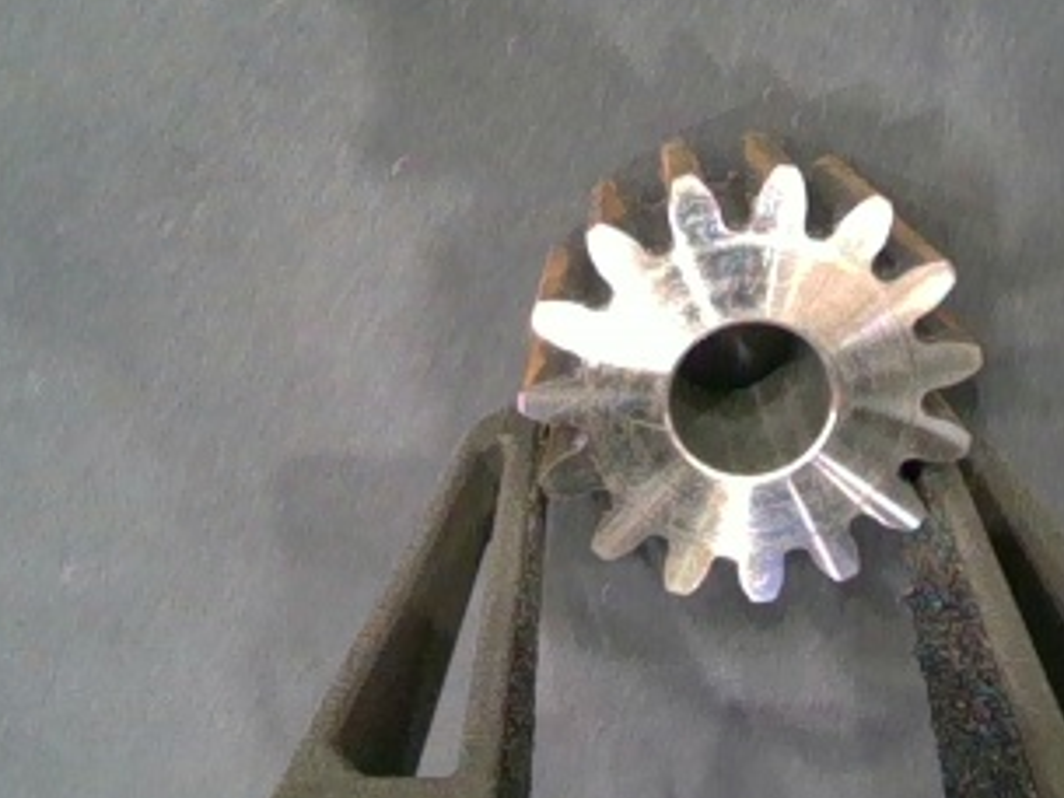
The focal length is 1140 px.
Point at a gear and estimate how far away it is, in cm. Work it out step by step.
Pixel: (698, 439)
Edge pixels: (592, 468), (953, 275)
Size in pixels = sqrt((953 - 592)^2 + (468 - 275)^2) = 409 px
True size: about 4.0 cm
Distance from the camera = focal length * true size / size in pixels = 1140 * 4.0 / 409 = 11.1 cm
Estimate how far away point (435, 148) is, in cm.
12.3
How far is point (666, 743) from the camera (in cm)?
15.4
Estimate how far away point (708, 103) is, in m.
0.122
